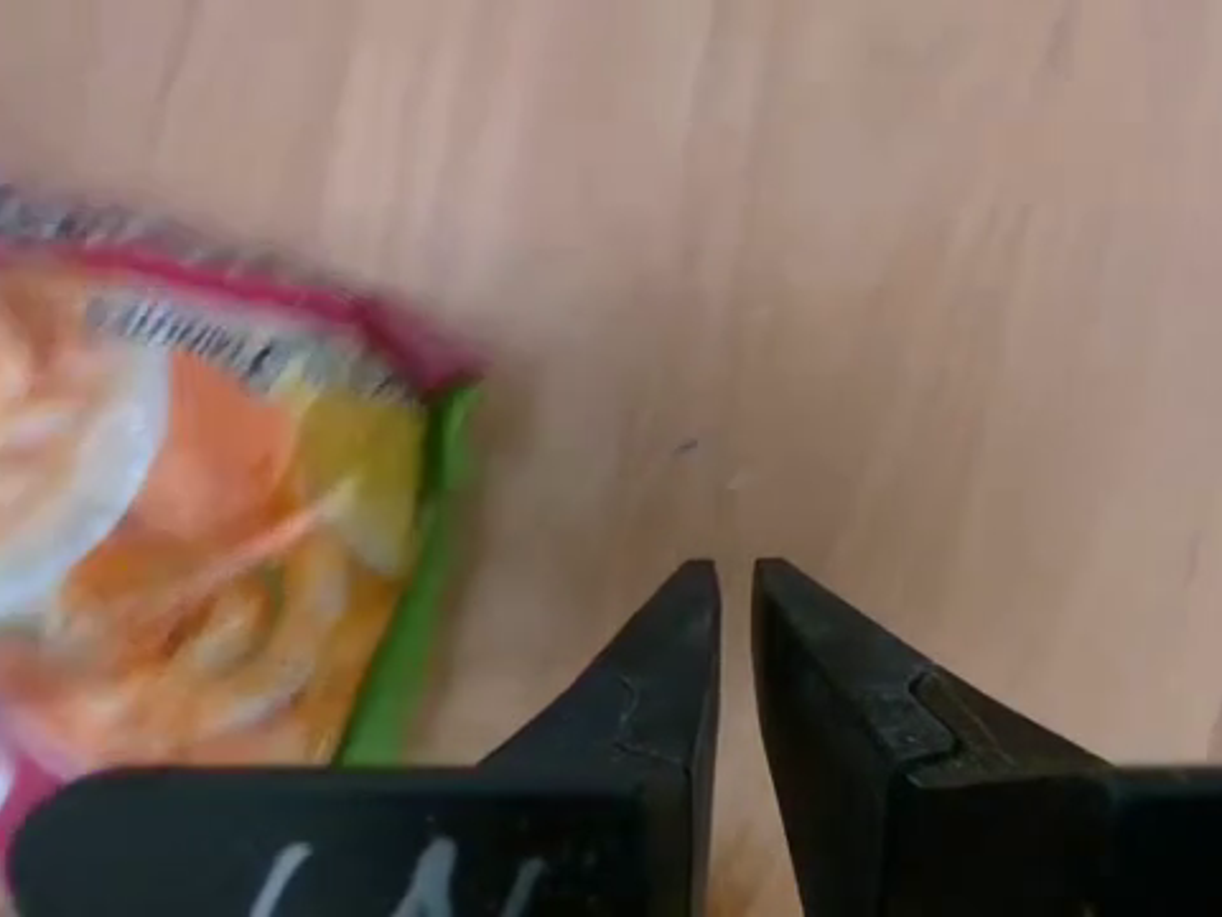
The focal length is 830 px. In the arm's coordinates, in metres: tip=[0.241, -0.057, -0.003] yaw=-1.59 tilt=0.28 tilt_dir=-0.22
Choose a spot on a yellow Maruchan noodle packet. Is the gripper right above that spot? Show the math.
Yellow Maruchan noodle packet: at (138, 403)
Where the gripper would land: (735, 603)
Gap right in the picture ≈ -0.062 m
Gap up in the picture ≈ 0.028 m
Picture right, in the arm's axes = (cos(yaw), sin(yaw)) = (cos(-1.59), sin(-1.59)) = (-0.019, -1.000)
Picture up, in the arm's axes = (-sin(yaw), cos(yaw)) = (1.000, -0.019)
Move = gap right · picture right + gap up · picture up = -0.062 · (-0.019, -1.000) + 0.028 · (1.000, -0.019) = (0.029, 0.061) m
New position = tip + move = (0.241, -0.057) + (0.029, 0.061) = (0.270, 0.004) m
Distance to move = √(0.029² + 0.061²) = 0.068 m
Lined up (within 0.02 m)? 0.068 ≥ 0.02, so no
